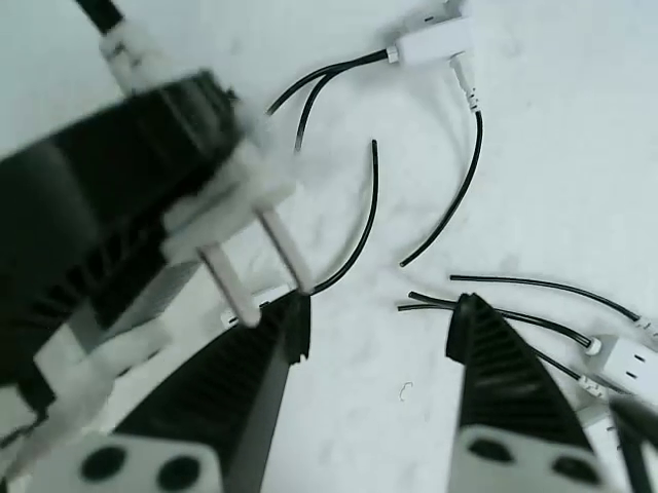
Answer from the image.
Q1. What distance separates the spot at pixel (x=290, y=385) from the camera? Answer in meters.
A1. Somewhere near 0.32 meters.

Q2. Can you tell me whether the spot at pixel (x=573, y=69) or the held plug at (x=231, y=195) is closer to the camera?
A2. The held plug at (x=231, y=195) is closer.

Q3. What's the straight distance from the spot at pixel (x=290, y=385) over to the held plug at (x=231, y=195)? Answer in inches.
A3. Around 9 inches.

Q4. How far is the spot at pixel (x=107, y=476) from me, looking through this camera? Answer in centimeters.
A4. Looks like 7 centimeters.

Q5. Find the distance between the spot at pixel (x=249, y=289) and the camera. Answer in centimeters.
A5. Its depth is about 33 centimeters.

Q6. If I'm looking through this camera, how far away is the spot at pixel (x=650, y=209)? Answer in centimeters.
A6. Roughly 33 centimeters from the viewpoint.

